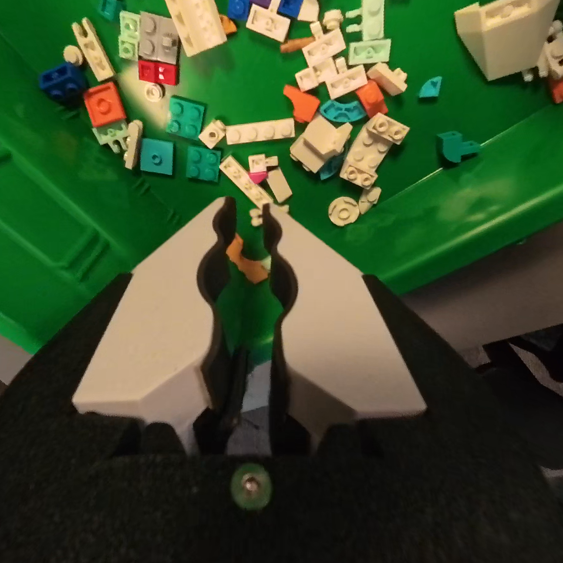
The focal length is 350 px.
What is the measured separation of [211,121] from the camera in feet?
0.495

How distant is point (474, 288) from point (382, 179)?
0.319ft

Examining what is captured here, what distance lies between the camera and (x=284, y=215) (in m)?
0.120

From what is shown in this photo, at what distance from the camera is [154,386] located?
0.220 feet

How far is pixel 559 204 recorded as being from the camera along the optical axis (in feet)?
0.451

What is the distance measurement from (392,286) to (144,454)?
12.5 centimetres

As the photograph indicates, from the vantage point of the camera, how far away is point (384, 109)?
154 millimetres

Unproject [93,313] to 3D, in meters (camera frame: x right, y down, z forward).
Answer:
(-0.045, 0.007, 0.080)

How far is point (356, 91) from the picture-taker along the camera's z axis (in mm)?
147

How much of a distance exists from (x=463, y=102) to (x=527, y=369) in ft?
1.379

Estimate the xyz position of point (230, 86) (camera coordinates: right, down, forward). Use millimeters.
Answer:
(-23, -88, 147)

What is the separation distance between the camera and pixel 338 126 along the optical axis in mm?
160

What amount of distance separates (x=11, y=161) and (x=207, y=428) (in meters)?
0.113

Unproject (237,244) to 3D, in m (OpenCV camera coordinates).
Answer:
(-0.025, -0.022, 0.192)

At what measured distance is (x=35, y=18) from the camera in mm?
125

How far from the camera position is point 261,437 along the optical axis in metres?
0.927
